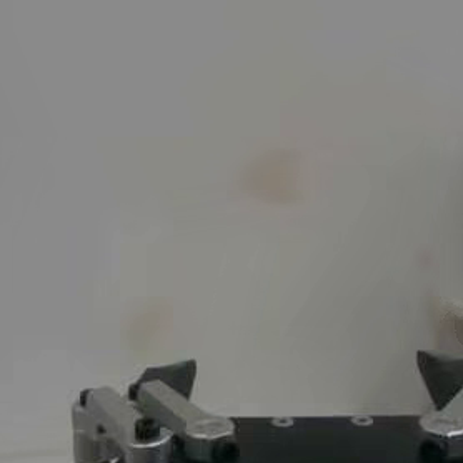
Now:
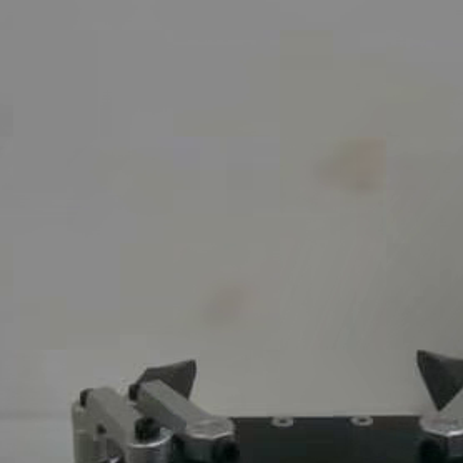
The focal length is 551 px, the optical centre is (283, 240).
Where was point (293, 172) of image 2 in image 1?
[207, 185]
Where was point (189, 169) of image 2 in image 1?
[95, 187]
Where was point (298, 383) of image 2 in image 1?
[226, 403]
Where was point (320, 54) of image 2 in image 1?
[228, 64]
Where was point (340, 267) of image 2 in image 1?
[261, 280]
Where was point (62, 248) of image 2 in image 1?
out of view
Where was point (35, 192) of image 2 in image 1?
out of view
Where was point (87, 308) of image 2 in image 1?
out of view
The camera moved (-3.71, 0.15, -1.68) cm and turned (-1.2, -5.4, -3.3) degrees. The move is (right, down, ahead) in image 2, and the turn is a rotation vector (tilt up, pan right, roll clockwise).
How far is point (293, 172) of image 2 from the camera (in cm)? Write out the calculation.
Match in image 1: (207, 185)
Lens distortion: small
Without the rotation = (207, 185) rotated by (1.2, 5.4, 3.3) degrees = (263, 171)
Disparity in x = 263 − 293 = -30 px
Pixels from centre = 263 − 283 = -20 px
Depth = (focal length × move right − pixels from centre × move ahead) ÷ disparity = (551 × (-3.71) − (-20) × (-1.68)) ÷ (-30) = (-2044.21 − 33.6) ÷ (-30) = -2077.81 ÷ (-30) = 69.3 cm
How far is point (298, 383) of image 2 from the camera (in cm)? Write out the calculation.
Match in image 1: (226, 403)
Lens distortion: small
Without the rotation = (226, 403) rotated by (1.2, 5.4, 3.3) degrees = (269, 388)
Disparity in x = 269 − 298 = -29 px
Pixels from centre = 269 − 283 = -14 px
Depth = (focal length × move right − pixels from centre × move ahead) ÷ disparity = (551 × (-3.71) − (-14) × (-1.68)) ÷ (-29) = (-2044.21 − 23.52) ÷ (-29) = -2067.73 ÷ (-29) = 71.3 cm
